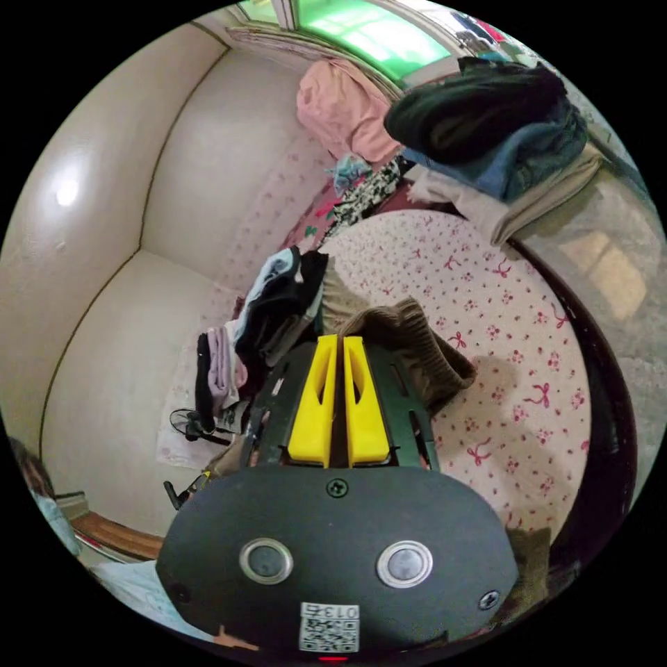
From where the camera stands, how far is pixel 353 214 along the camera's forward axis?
0.810 meters

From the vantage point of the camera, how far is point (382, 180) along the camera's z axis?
27.77 inches

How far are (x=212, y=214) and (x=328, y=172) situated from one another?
1711mm

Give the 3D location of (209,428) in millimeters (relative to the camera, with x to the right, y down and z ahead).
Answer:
(-554, 396, 697)

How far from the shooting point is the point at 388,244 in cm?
43.6

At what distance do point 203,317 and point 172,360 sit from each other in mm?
793

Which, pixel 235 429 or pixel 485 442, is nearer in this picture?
pixel 485 442

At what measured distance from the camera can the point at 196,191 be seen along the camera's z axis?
5.590 feet

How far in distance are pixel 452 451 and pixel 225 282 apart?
11.382ft

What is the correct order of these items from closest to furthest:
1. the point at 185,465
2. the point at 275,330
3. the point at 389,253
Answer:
the point at 389,253, the point at 275,330, the point at 185,465

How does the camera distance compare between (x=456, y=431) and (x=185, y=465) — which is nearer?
(x=456, y=431)

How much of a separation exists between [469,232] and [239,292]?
3.349 metres

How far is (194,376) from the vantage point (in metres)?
1.953

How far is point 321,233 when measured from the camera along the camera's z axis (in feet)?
3.963

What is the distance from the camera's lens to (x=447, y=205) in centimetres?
32.2

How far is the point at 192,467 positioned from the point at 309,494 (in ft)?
8.001

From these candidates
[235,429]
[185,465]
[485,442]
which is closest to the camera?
[485,442]

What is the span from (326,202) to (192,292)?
94.95 inches

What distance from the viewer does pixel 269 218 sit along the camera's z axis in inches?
85.00

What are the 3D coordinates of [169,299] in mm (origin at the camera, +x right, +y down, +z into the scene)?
(-2414, -566, 2200)

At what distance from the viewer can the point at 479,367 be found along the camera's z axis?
0.663ft

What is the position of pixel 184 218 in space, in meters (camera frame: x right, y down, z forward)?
(-2.132, -1.684, 1.943)

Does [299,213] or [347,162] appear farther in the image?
[299,213]
